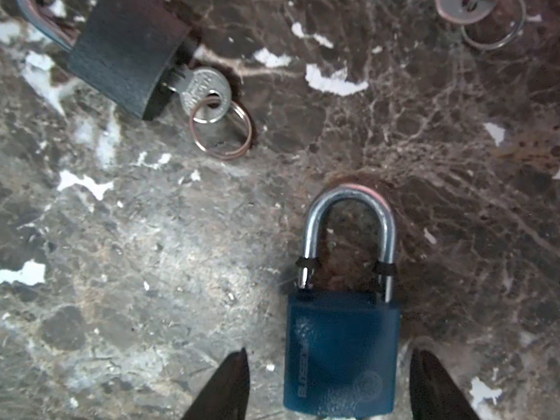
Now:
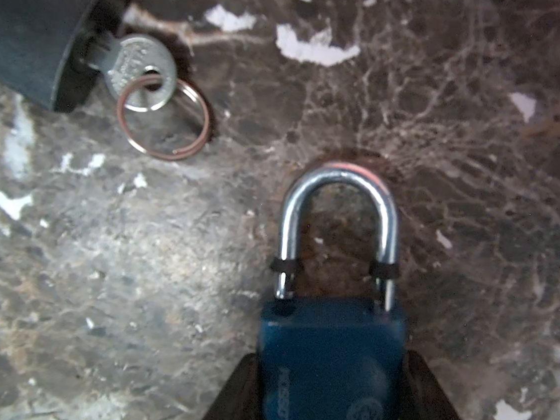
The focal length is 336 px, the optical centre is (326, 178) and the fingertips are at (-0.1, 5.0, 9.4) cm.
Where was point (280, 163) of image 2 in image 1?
[303, 168]
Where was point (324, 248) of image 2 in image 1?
[334, 237]
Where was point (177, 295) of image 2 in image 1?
[216, 267]
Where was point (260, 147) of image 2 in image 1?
[288, 154]
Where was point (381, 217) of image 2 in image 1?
[382, 225]
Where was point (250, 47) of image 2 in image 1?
[285, 79]
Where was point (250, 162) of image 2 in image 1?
[280, 165]
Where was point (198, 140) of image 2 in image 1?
[243, 147]
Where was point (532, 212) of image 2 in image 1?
[502, 218]
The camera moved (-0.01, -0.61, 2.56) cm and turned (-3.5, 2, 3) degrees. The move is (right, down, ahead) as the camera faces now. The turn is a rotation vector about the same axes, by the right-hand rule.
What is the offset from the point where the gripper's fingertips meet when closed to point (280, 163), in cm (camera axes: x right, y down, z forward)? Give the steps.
Same point in image 1: (303, 168)
Lens distortion: small
Without the rotation = (303, 168) rotated by (3.5, -2, -3) degrees = (290, 149)
Disparity in y = 149 − 163 = -14 px
Pixels from centre = 149 − 178 = -29 px
Depth = (focal length × move down − pixels from centre × move ahead) ÷ disparity = (336 × (-0.61) − (-29) × 2.56) ÷ (-14) = (-204.96 − (-74.24)) ÷ (-14) = -130.72 ÷ (-14) = 9.3 cm
Right of the camera = (x − centre x) × depth ÷ focal length = (280 − 326) × 9.3 ÷ 336 = -1.3 cm
Down from the camera = (y − centre y) × depth ÷ focal length = (163 − 178) × 9.3 ÷ 336 = -0.4 cm
From the fingertips = (right, down, depth) − fingertips = (-1.3, -0.4, 9.3) − (-0.1, 5.0, 9.4) = (-1.2, -5.4, -0.1) cm
Between the fingers? no
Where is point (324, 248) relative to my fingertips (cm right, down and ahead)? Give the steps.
Same point in image 1: (334, 237)
Lens distortion: small
Without the rotation = (334, 237) rotated by (3.5, -2, -3) degrees = (325, 216)
Disparity in y = 216 − 248 = -32 px
Pixels from centre = 216 − 178 = 38 px
Depth = (focal length × move down − pixels from centre × move ahead) ÷ disparity = (336 × (-0.61) − 38 × 2.56) ÷ (-32) = (-204.96 − 97.28) ÷ (-32) = -302.24 ÷ (-32) = 9.4 cm
Right of the camera ≈ -0.1 cm
Down from the camera ≈ 1.8 cm
From the fingertips = (right, down, depth) − fingertips = (-0.1, 1.8, 9.4) − (-0.1, 5.0, 9.4) = (0.0, -3.2, 0.0) cm
Between the fingers? no
